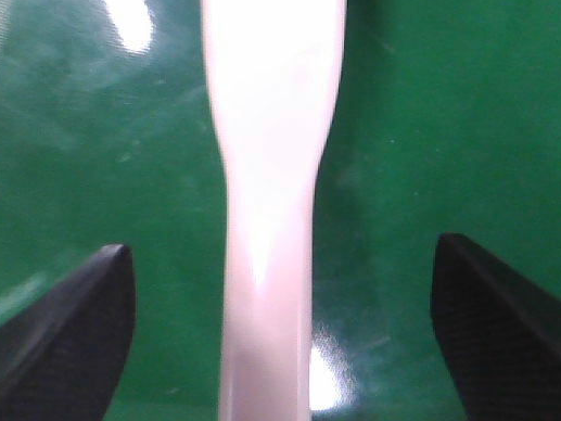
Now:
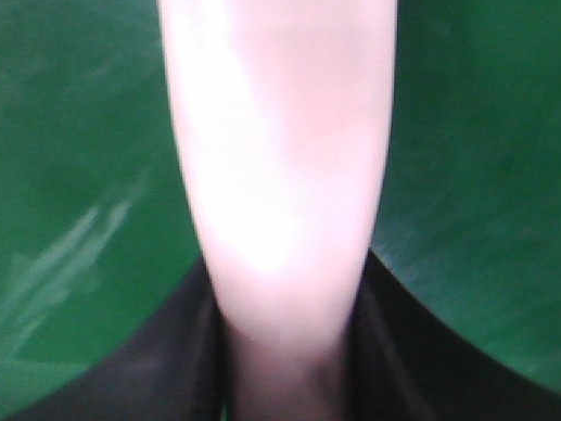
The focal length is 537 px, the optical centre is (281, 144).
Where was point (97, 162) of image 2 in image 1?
[80, 152]
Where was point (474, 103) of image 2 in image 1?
[417, 119]
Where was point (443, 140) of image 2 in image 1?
[391, 150]
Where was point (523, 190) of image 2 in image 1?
[460, 201]
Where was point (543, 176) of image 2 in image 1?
[476, 189]
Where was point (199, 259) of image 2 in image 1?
on the gripper
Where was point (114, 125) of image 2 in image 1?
[101, 117]
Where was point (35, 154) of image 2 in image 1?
[24, 141]
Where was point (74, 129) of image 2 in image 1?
[64, 119]
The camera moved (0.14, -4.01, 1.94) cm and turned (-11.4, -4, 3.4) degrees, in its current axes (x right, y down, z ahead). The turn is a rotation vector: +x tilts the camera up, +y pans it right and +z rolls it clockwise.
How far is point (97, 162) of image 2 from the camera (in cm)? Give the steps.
Same point in image 1: (80, 152)
Lens distortion: small
Corrected for the turn = (80, 152) rotated by (11.4, 4, -3.4) degrees = (117, 56)
Shift in y = 56 - 162 = -106 px
Pixels from centre = 56 - 144 = -88 px
Depth = (focal length * move down - pixels from centre * move ahead) / shift = (537 * (-4.01) - (-88) * 1.94) / (-106) = (-2153.37 - (-170.72)) / (-106) = -1982.65 / (-106) = 18.7 cm
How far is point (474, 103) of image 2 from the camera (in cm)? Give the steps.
Same point in image 1: (417, 119)
Lens distortion: small
Corrected for the turn = (417, 119) rotated by (11.4, 4, -3.4) degrees = (458, -2)
Shift in y = -2 - 103 = -105 px
Pixels from centre = -2 - 144 = -146 px
Depth = (focal length * move down - pixels from centre * move ahead) / shift = (537 * (-4.01) - (-146) * 1.94) / (-105) = (-2153.37 - (-283.24)) / (-105) = -1870.13 / (-105) = 17.8 cm
